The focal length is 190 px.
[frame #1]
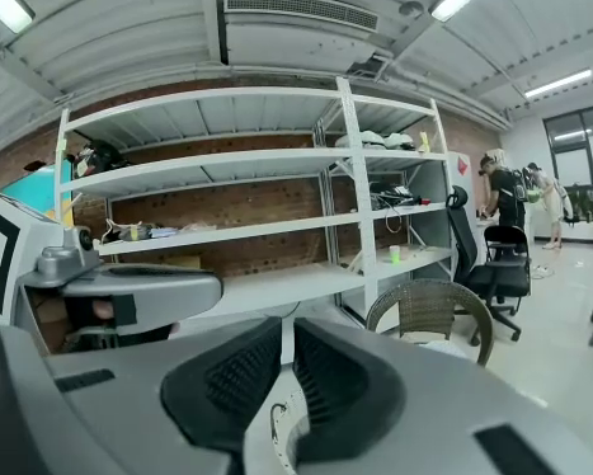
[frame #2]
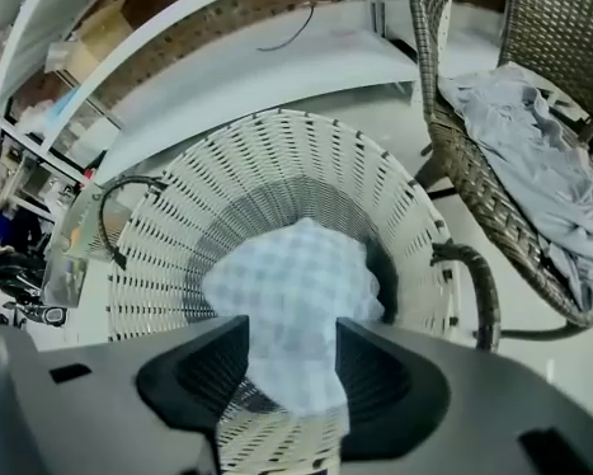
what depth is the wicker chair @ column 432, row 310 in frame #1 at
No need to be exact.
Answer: 3 ft, roughly.
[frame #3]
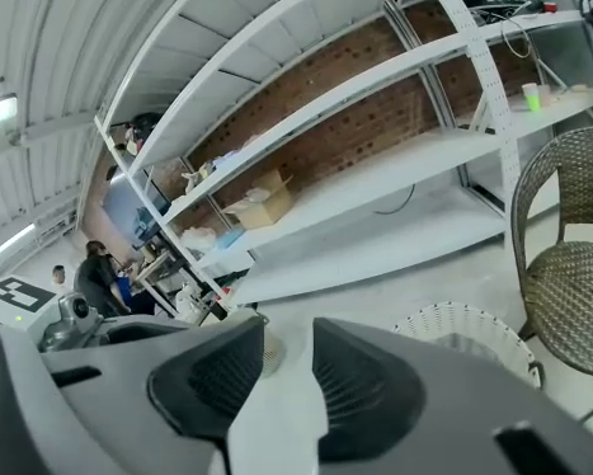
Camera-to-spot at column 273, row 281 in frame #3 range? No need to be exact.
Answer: The camera is 5 ft from the spot at column 273, row 281 in frame #3.
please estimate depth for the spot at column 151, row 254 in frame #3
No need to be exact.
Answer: Looks like 7 ft.
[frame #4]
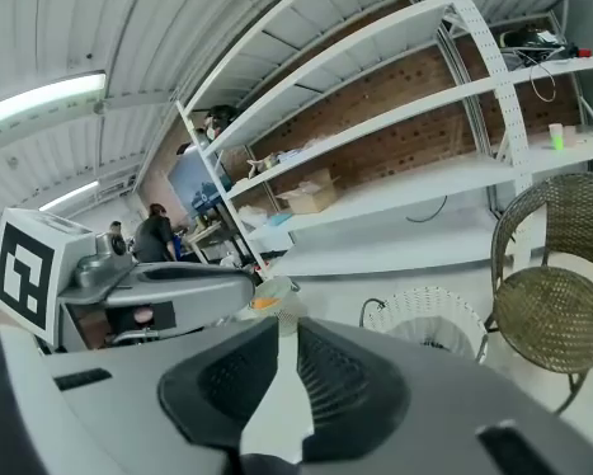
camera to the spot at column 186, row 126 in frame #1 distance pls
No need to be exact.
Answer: Maybe 4 ft.
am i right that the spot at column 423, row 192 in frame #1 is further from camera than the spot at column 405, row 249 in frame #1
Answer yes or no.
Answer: Yes.
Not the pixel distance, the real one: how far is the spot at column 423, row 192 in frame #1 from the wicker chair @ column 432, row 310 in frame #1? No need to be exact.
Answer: ~5 ft
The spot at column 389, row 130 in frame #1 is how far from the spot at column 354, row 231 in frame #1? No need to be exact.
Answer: Just about 4 ft.
